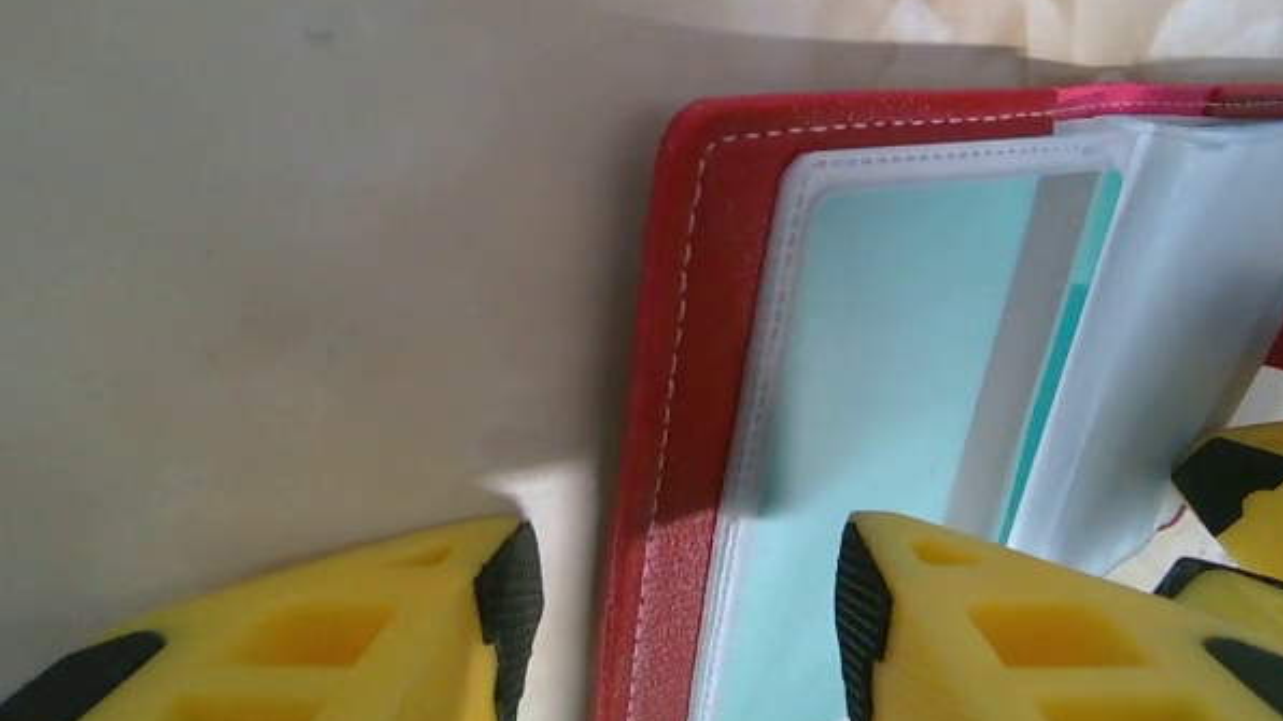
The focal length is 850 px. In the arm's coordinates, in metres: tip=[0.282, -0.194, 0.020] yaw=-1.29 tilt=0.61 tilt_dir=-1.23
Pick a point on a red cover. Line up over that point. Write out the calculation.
Red cover: at (728, 151)
Going straight down, the gripper lands at: (681, 548)
Gap right in the picture ≈ 0.005 m
Gap up in the picture ≈ 0.045 m
Picture right, in the arm's axes = (cos(yaw), sin(yaw)) = (cos(-1.29), sin(-1.29)) = (0.277, -0.961)
Picture up, in the arm's axes = (-sin(yaw), cos(yaw)) = (0.961, 0.277)
Move = gap right × picture right + gap up × picture up = 0.005 × (0.277, -0.961) + 0.045 × (0.961, 0.277) = (0.045, 0.008) m
Goal = tip + move = (0.282, -0.194) + (0.045, 0.008) = (0.327, -0.186) m
Length of the move = √(0.045² + 0.008²) = 0.046 m
Lined up already (within 0.02 m)? 0.046 ≥ 0.02, so no
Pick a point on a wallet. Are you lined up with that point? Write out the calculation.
Wallet: at (969, 313)
Going straight down, the gripper lands at: (681, 548)
Gap right in the picture ≈ 0.043 m
Gap up in the picture ≈ 0.018 m
Picture right, in the arm's axes = (cos(yaw), sin(yaw)) = (cos(-1.29), sin(-1.29)) = (0.277, -0.961)
Picture up, in the arm's axes = (-sin(yaw), cos(yaw)) = (0.961, 0.277)
Move = gap right × picture right + gap up × picture up = 0.043 × (0.277, -0.961) + 0.018 × (0.961, 0.277) = (0.029, -0.036) m
Goal = tip + move = (0.282, -0.194) + (0.029, -0.036) = (0.311, -0.230) m
Length of the move = √(0.029² + (-0.036)²) = 0.046 m
Lined up (within 0.02 m)? 0.046 ≥ 0.02, so no
